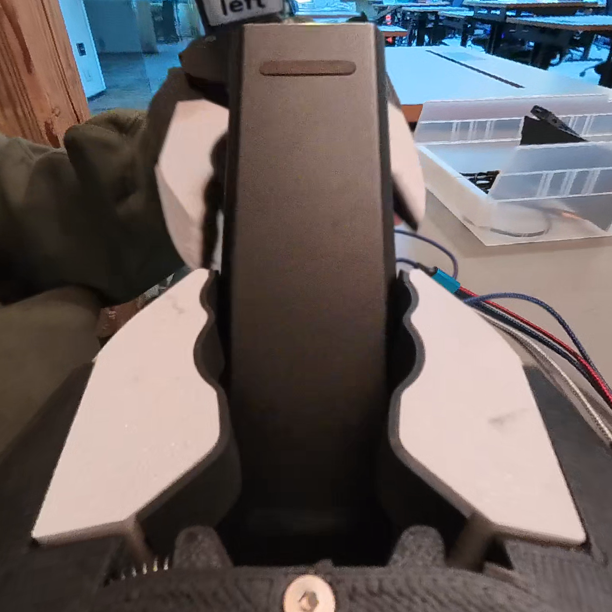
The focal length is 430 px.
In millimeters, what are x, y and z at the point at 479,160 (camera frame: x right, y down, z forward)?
(236, -198, 581)

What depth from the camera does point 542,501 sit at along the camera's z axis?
6.5 centimetres

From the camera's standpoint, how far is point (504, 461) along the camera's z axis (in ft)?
0.233

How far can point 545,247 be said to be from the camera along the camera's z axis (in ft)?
1.415

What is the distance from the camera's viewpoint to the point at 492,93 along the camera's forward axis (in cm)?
88.7

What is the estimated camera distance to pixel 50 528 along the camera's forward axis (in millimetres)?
62

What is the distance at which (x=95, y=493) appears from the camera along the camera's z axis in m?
0.066

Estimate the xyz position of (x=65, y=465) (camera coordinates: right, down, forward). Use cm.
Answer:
(-3.9, 2.5, 7.0)

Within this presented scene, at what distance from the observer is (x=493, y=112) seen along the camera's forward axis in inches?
21.53

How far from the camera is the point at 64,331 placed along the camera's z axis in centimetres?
29.7

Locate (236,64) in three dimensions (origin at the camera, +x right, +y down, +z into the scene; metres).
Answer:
(-0.021, -0.075, 0.134)

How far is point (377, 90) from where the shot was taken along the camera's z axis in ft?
0.433

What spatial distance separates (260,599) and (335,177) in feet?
0.343
